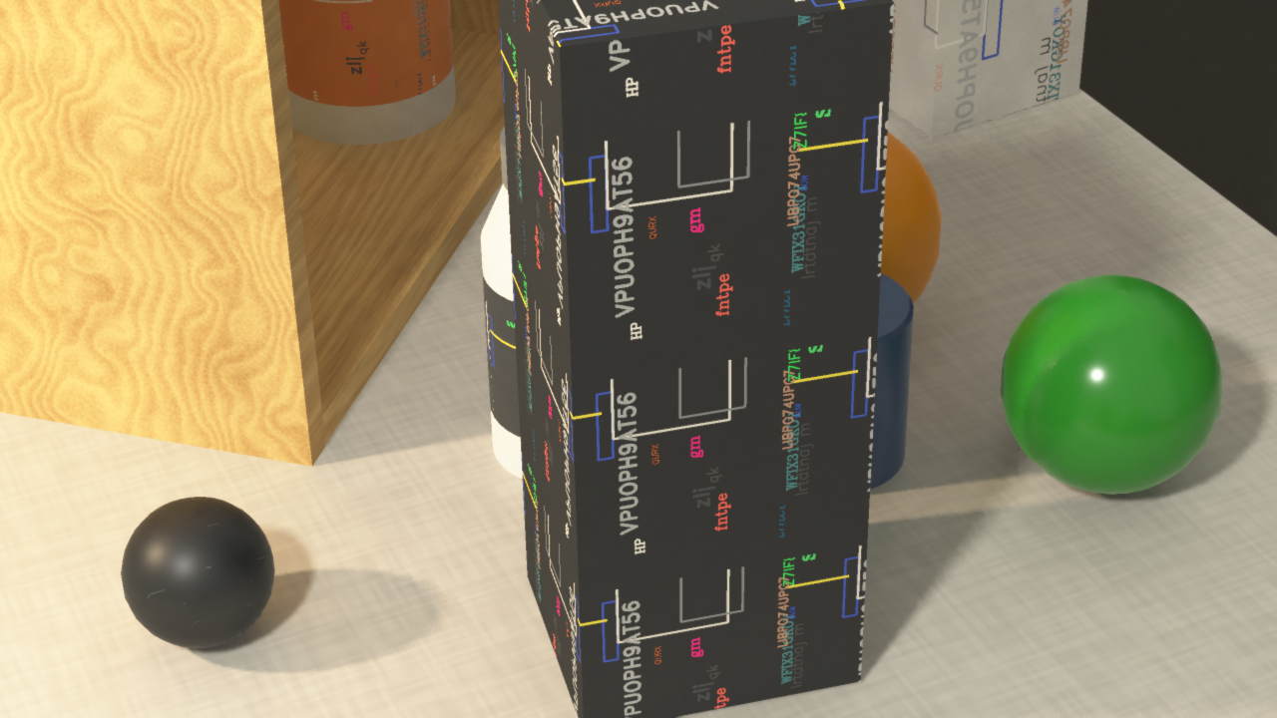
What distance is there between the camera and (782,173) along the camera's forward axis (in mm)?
550

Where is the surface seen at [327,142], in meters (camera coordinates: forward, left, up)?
(0.863, 0.108, 0.075)

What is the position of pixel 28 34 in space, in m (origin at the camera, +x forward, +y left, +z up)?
(0.668, 0.164, 0.087)

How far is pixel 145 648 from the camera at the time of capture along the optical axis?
65.9 cm

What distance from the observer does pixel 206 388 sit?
0.720 metres

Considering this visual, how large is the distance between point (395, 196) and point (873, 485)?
8.35 inches

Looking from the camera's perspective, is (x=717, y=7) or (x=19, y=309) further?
(x=19, y=309)

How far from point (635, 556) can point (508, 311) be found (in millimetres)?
111

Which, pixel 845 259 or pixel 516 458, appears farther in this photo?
pixel 516 458

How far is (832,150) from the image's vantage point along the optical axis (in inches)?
21.67

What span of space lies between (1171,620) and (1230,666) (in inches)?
0.87

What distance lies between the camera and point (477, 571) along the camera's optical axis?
0.684 meters

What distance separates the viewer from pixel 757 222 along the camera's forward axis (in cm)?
55.6

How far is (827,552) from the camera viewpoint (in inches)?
24.25

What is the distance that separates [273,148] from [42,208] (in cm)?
8.0

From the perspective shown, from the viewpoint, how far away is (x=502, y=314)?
27.14 inches

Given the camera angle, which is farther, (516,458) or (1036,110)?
(1036,110)
